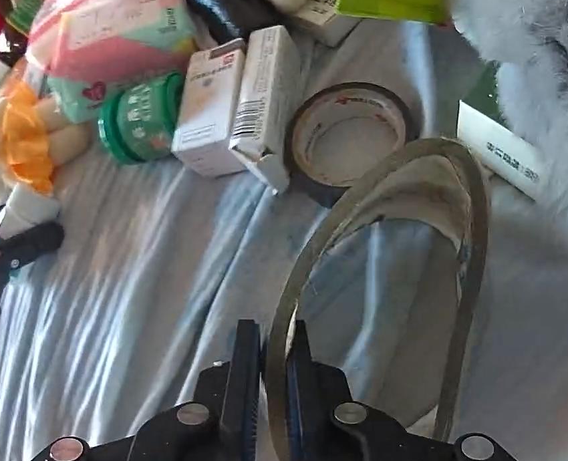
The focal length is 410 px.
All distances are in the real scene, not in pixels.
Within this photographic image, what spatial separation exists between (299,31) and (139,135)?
3.84 inches

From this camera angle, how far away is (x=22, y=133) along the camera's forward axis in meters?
0.222

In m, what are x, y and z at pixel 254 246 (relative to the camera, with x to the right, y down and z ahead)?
(-0.013, 0.007, 0.177)

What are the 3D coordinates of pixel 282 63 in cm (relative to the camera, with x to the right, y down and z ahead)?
(0.0, -7.6, 17.7)

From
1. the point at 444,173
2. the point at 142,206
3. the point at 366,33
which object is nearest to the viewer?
the point at 444,173

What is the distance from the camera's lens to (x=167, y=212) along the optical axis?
0.640 ft

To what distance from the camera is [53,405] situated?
0.616ft

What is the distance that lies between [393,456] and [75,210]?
0.737 feet

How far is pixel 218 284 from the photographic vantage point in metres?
0.175

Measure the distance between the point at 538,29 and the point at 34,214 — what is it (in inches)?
9.64

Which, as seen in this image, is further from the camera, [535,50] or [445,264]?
[445,264]

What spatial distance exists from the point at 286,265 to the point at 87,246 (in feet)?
0.394

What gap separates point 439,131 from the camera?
0.503ft

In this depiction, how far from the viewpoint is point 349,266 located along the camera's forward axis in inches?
6.26

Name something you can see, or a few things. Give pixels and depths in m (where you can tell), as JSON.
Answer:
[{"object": "large clear tape roll", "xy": [466, 250]}, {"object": "smaller dark tape roll", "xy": [349, 139], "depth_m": 0.169}]

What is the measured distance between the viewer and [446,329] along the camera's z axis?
0.451 ft

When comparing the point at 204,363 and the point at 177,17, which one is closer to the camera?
the point at 204,363

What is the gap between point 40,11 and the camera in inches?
10.01
